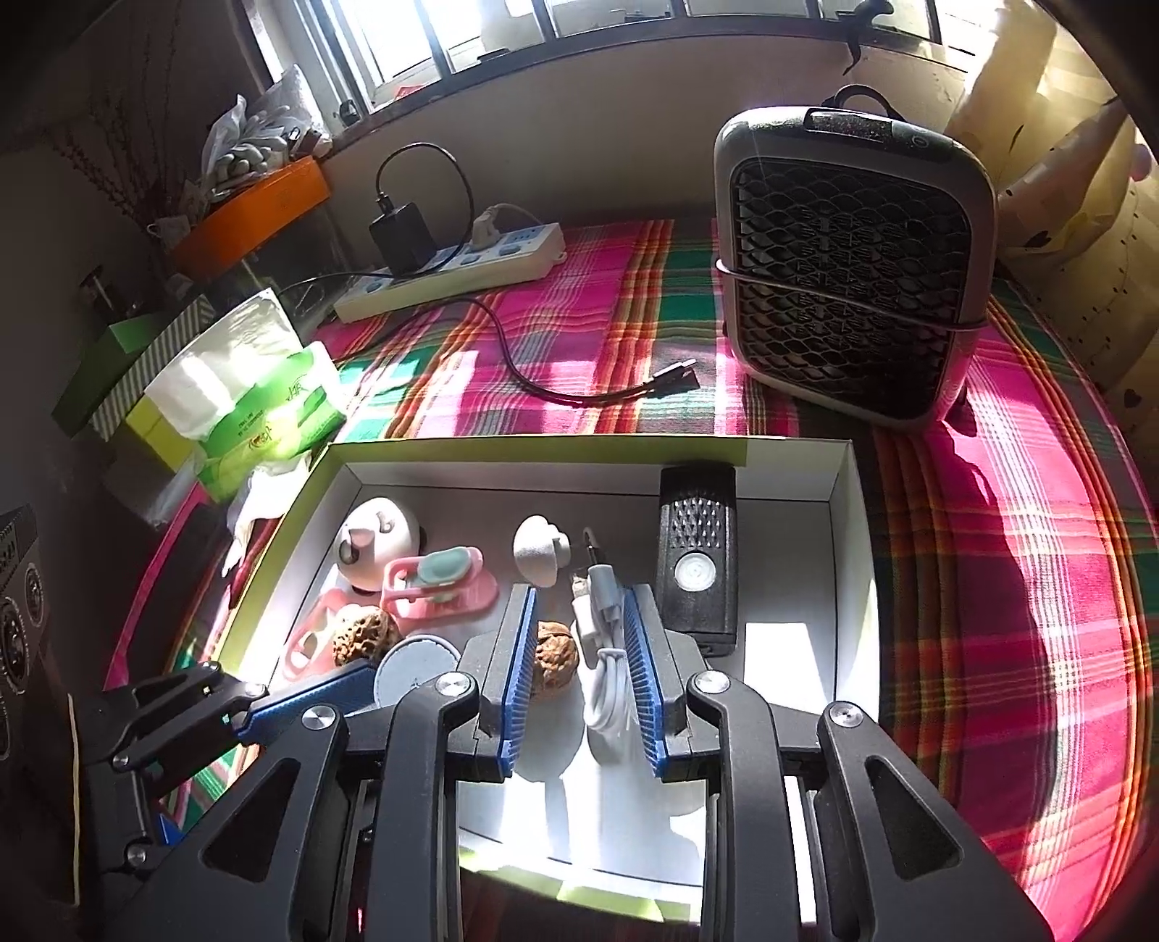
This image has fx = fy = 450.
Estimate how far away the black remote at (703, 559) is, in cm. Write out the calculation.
Actual size ≈ 2.5 cm
Edge pixels: (658, 559), (736, 559)
Size in the image = 736 - 658 = 78 px
Distance from the camera = focal length · actual size / size in the image = 450 · 2.5 / 78 = 14.4 cm
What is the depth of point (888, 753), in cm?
5.2
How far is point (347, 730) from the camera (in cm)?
6.6
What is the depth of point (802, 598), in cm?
13.8
